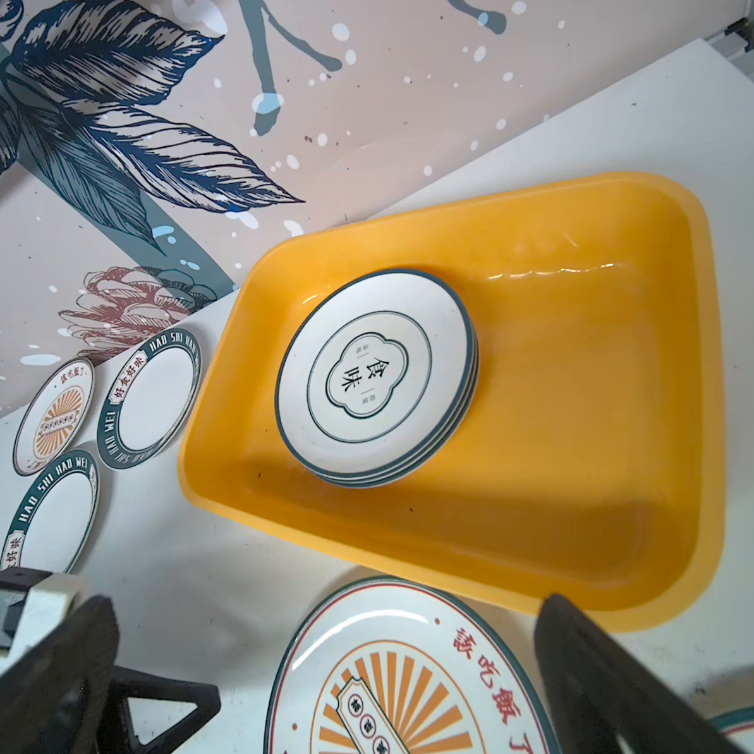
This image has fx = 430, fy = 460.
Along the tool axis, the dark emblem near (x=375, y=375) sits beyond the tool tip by 25.4 cm.
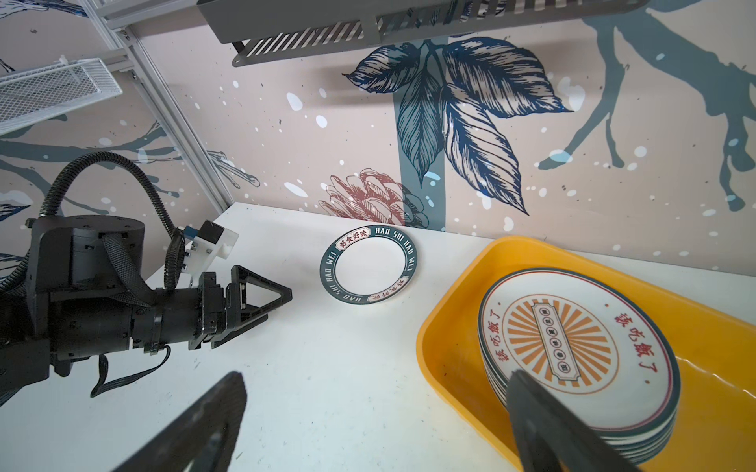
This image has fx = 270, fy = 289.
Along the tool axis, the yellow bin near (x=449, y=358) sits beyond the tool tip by 18.1 cm.
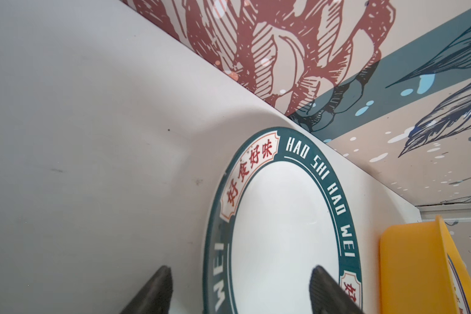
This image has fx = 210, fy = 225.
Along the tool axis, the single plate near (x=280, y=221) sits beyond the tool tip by 5.7 cm.
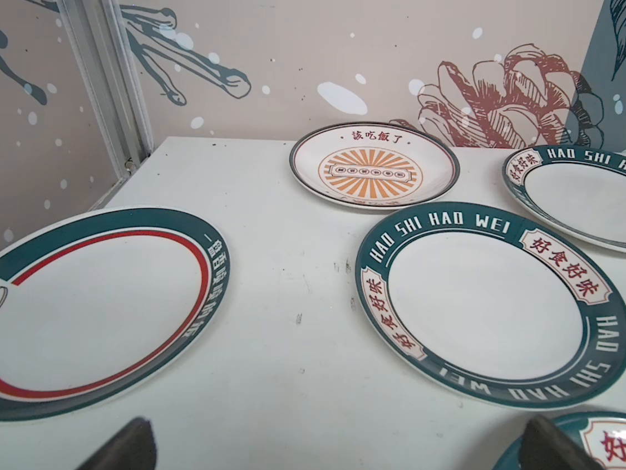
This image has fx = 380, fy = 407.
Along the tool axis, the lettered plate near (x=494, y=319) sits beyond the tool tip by 14.0 cm.
